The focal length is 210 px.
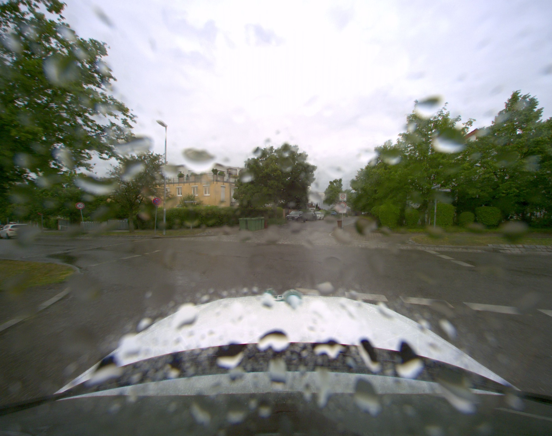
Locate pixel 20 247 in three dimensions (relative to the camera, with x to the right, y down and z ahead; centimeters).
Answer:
(-2677, 314, 2136)

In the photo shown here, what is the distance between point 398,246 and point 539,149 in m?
12.4

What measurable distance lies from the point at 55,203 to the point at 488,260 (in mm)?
30803

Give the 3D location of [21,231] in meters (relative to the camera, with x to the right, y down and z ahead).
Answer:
(-26.62, 1.55, 21.27)

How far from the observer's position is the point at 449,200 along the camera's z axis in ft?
52.5

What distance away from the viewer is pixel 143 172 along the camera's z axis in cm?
1720

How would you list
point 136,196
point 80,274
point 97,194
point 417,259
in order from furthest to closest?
point 97,194 > point 136,196 > point 417,259 > point 80,274

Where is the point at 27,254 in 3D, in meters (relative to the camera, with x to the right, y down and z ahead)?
(-12.48, 1.82, 10.20)

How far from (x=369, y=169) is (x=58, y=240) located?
31.0 metres

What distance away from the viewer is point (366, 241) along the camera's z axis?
1169 centimetres

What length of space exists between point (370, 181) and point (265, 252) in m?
20.7

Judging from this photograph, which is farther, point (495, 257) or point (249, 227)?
point (249, 227)

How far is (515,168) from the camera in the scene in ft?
43.8

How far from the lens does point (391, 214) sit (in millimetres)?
16809

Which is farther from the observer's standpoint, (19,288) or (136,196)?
(136,196)

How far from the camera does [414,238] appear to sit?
35.1 ft

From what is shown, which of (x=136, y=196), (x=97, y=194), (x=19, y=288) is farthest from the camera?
(x=97, y=194)

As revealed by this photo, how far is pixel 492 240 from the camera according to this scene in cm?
941

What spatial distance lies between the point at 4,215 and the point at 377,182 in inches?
2137

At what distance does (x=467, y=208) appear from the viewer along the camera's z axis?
60.6 feet

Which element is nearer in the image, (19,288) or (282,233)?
(19,288)

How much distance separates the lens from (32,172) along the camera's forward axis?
573cm

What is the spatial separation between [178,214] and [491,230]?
26.1 metres
